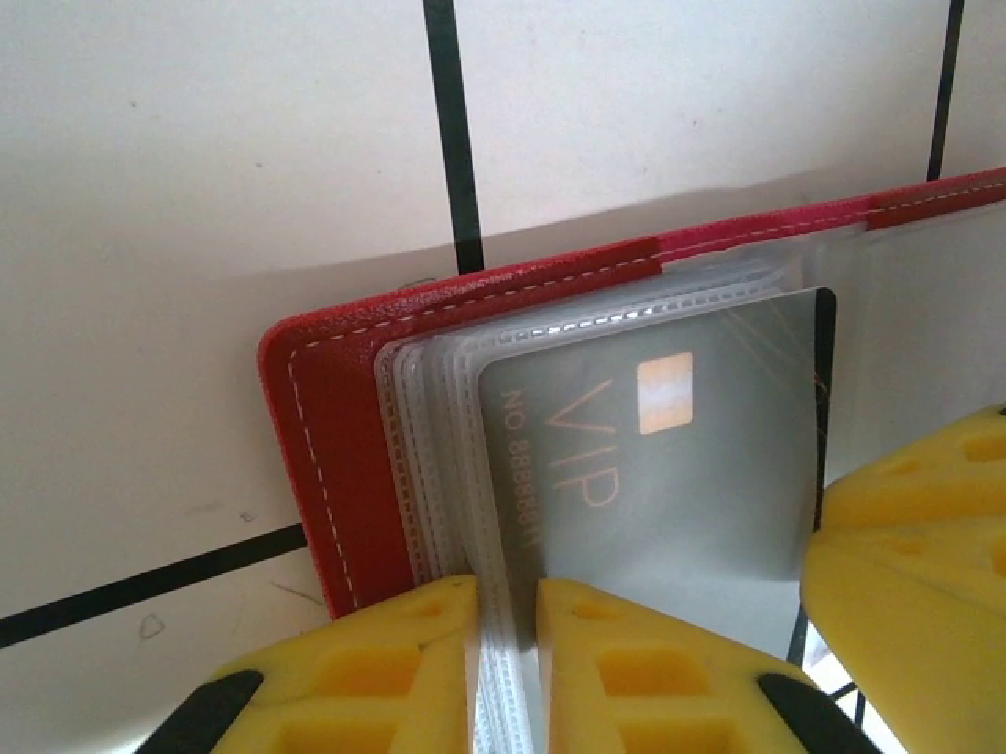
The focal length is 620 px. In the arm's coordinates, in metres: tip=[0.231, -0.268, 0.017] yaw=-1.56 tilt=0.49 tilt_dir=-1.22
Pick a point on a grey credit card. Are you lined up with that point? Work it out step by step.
Grey credit card: pixel (654, 448)
Spot straight below the gripper: (509, 607)
Offset right in the picture ≈ 0.020 m
Offset up in the picture ≈ 0.025 m
Picture right, in the arm's axes = (cos(yaw), sin(yaw)) = (cos(-1.56), sin(-1.56)) = (0.011, -1.000)
Picture up, in the arm's axes = (-sin(yaw), cos(yaw)) = (1.000, 0.011)
Move = offset right × picture right + offset up × picture up = 0.020 × (0.011, -1.000) + 0.025 × (1.000, 0.011) = (0.025, -0.020) m
Goal = tip + move = (0.231, -0.268) + (0.025, -0.020) = (0.256, -0.288) m
Length of the move = √(0.025² + (-0.020)²) = 0.032 m
Lined up (within 0.02 m)? 0.032 ≥ 0.02, so no
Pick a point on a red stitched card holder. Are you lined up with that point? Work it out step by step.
Red stitched card holder: pixel (316, 357)
Spot straight below the gripper: (509, 607)
Offset right in the picture ≈ -0.024 m
Offset up in the picture ≈ 0.040 m
Picture right, in the arm's axes = (cos(yaw), sin(yaw)) = (cos(-1.56), sin(-1.56)) = (0.011, -1.000)
Picture up, in the arm's axes = (-sin(yaw), cos(yaw)) = (1.000, 0.011)
Move = offset right × picture right + offset up × picture up = -0.024 × (0.011, -1.000) + 0.040 × (1.000, 0.011) = (0.040, 0.024) m
Goal = tip + move = (0.231, -0.268) + (0.040, 0.024) = (0.271, -0.244) m
Length of the move = √(0.040² + 0.024²) = 0.047 m
Lined up (within 0.02 m)? 0.047 ≥ 0.02, so no
